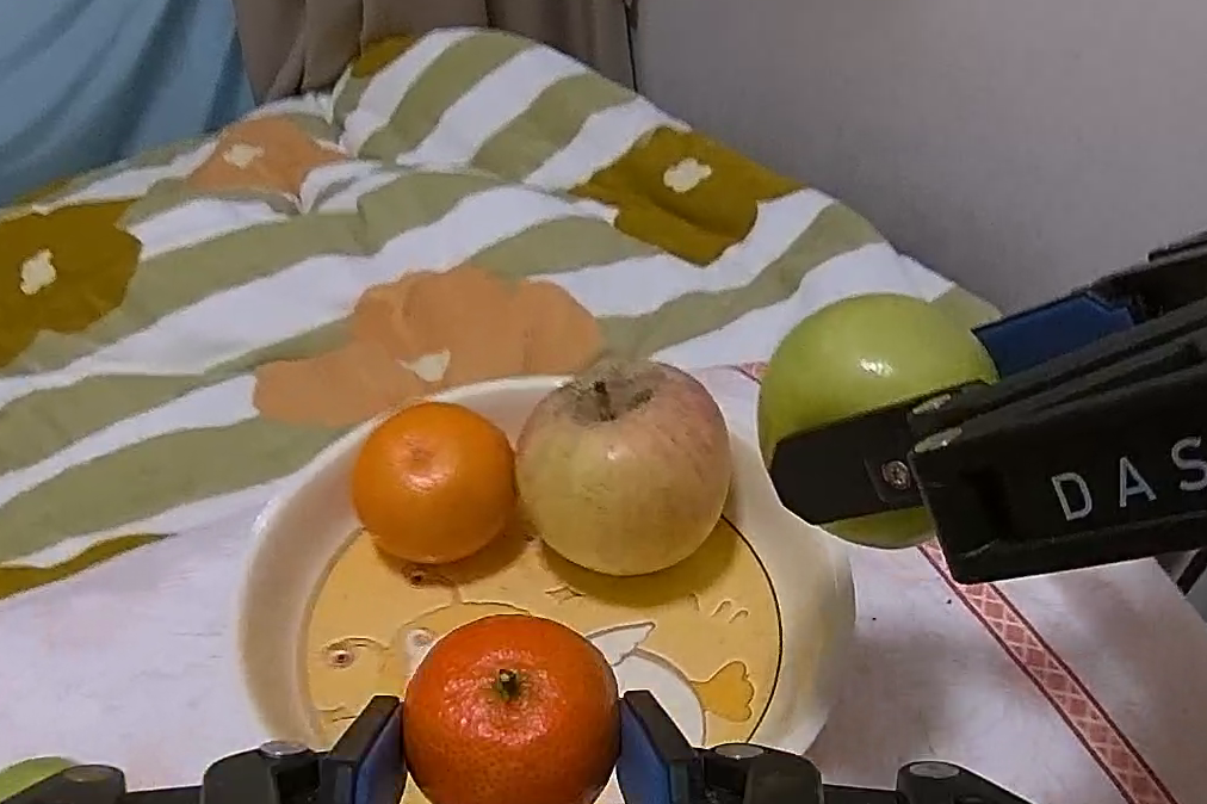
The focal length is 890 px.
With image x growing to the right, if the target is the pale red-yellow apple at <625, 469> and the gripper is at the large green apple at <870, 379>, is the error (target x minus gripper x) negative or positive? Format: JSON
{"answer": "negative"}
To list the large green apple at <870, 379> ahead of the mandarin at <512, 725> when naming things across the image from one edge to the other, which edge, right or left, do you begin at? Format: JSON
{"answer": "right"}
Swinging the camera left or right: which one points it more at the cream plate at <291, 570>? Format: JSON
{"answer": "left"}
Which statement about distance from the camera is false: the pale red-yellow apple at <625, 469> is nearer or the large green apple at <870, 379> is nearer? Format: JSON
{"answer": "the pale red-yellow apple is nearer"}
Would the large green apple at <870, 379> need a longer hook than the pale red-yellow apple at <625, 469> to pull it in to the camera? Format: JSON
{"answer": "no"}
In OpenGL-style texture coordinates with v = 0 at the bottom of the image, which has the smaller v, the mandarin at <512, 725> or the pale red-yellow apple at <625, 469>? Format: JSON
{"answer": "the mandarin"}
